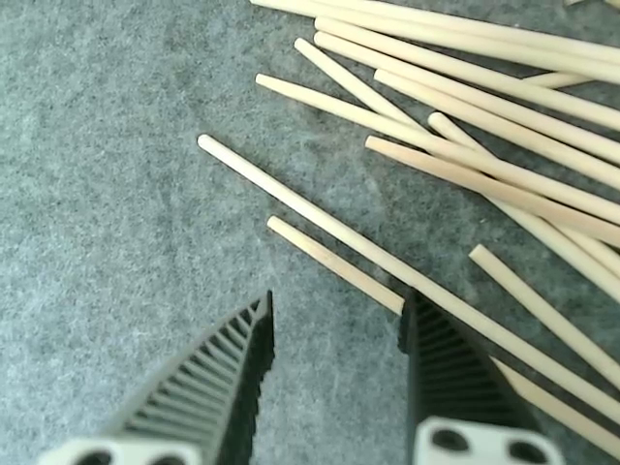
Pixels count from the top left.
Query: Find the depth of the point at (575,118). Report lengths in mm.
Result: 150 mm
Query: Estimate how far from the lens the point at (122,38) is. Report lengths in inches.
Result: 7.7 in
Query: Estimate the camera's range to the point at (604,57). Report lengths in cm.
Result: 14.6 cm
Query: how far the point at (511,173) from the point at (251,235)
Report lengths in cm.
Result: 9.6 cm
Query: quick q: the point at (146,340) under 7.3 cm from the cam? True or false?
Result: false
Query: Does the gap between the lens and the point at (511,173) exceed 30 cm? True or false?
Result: false
